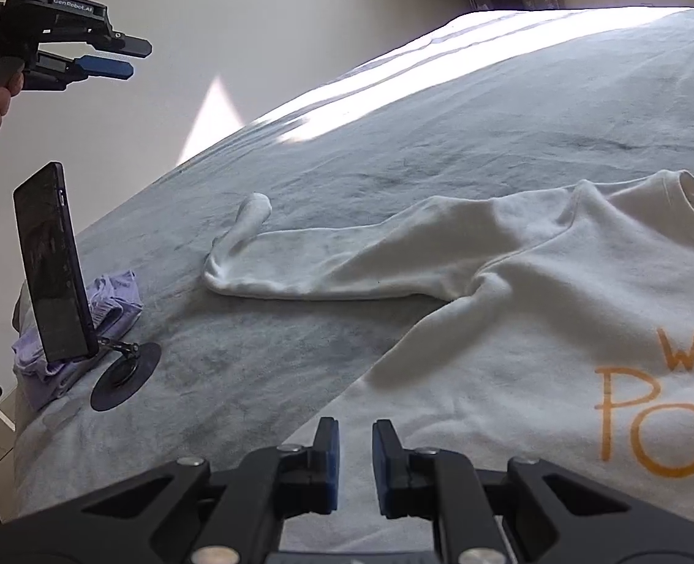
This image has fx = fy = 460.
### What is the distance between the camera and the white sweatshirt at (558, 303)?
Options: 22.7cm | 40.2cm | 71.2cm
22.7cm

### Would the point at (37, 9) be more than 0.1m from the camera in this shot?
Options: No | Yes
Yes

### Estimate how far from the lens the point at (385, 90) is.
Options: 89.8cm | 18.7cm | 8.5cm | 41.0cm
89.8cm

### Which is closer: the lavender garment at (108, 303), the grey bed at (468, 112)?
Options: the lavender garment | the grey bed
the lavender garment

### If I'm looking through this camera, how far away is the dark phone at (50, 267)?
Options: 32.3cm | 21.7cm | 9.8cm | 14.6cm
32.3cm

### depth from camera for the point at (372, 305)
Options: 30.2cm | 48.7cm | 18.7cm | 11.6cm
30.2cm

